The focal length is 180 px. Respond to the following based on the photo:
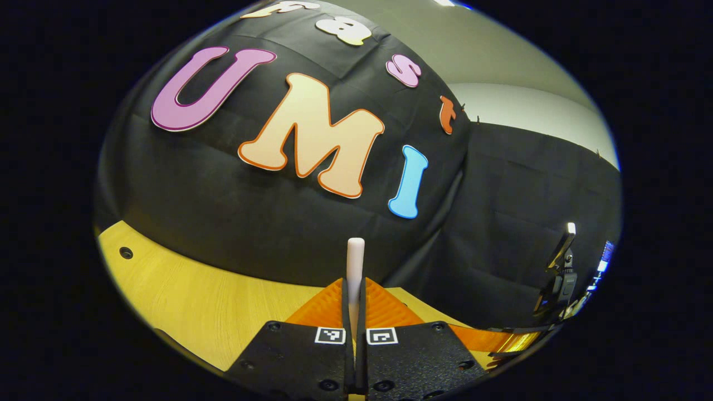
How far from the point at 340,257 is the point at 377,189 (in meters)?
0.278

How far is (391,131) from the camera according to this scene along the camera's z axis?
0.559 meters

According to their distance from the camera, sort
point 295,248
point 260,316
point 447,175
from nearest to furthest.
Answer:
point 260,316 < point 295,248 < point 447,175

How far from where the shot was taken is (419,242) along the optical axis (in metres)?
0.804

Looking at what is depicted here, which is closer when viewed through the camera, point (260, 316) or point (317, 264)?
point (260, 316)

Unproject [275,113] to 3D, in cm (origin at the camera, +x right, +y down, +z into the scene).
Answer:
(-19.8, -24.9, 34.6)

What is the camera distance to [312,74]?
36.1cm

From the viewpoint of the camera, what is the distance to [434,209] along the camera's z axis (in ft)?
2.628

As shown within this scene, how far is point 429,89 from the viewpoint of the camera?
0.638 meters

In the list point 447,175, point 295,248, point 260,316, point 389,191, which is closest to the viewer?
point 260,316

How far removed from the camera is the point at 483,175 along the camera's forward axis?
80.9 centimetres

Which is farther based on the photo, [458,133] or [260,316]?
[458,133]

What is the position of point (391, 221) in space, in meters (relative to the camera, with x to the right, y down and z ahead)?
(0.126, 0.070, 0.645)

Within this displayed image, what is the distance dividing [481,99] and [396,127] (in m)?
1.128

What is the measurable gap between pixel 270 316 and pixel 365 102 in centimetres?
72.5

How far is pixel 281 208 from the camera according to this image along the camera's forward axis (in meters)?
0.421

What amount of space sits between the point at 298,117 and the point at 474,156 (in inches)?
38.71

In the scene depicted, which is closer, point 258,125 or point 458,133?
point 258,125

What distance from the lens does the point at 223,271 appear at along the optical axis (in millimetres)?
365

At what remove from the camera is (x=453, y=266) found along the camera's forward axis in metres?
0.811

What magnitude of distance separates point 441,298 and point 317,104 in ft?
3.746

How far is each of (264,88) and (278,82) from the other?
1.59 inches

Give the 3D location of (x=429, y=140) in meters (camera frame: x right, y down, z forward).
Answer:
(0.315, -0.318, 0.688)
